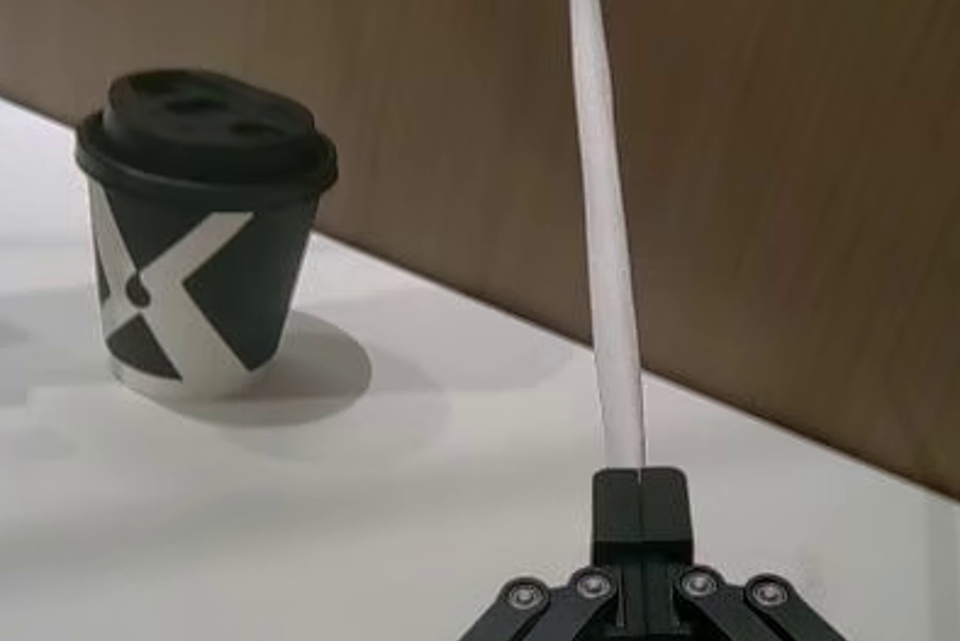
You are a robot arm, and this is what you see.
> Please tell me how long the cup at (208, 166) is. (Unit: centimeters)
Approximately 12.2 centimeters.
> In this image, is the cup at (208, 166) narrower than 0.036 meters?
No
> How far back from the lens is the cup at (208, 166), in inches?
Estimated at 12.5 inches.
